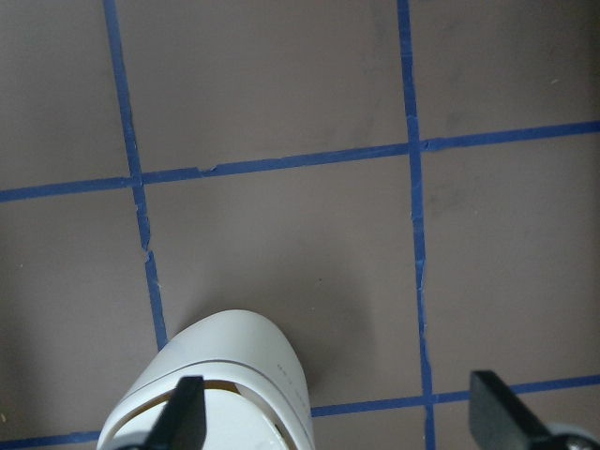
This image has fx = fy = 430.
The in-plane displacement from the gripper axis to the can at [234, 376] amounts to 2.1 inches left and 1.7 inches down.
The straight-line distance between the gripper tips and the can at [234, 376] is 4.7 inches.
